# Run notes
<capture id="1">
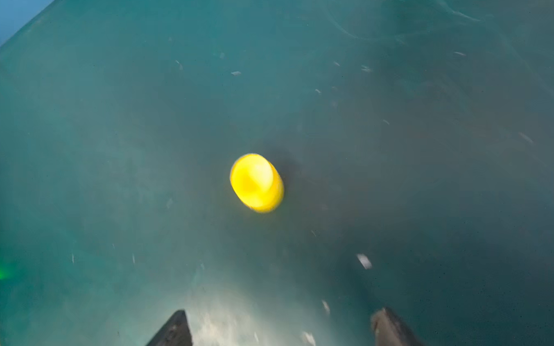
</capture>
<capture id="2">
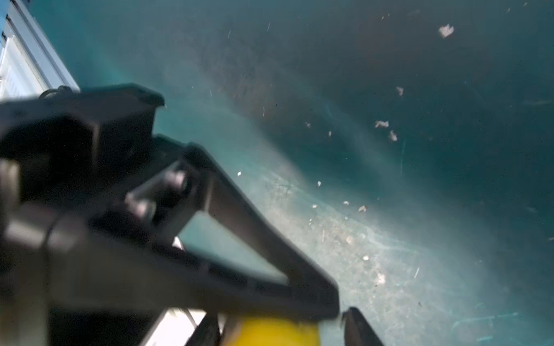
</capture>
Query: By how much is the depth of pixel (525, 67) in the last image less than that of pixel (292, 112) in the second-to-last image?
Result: 3.6 inches
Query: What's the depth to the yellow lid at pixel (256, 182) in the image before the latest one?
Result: 7.3 inches
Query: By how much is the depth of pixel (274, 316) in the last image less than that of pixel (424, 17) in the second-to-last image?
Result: 6.1 inches
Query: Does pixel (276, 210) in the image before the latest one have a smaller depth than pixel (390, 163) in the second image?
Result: no
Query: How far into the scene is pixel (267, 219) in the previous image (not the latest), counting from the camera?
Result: 8.3 inches
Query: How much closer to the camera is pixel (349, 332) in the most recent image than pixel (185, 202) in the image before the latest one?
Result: 5.6 inches
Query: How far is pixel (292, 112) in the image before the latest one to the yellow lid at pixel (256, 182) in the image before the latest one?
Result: 3.1 inches
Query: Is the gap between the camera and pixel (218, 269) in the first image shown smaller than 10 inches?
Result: yes
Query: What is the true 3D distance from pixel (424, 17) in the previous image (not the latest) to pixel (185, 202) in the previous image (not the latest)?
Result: 10.0 inches
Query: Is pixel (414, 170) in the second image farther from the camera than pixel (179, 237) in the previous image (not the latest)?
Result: no
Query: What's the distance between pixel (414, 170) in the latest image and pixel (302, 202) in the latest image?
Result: 3.1 inches
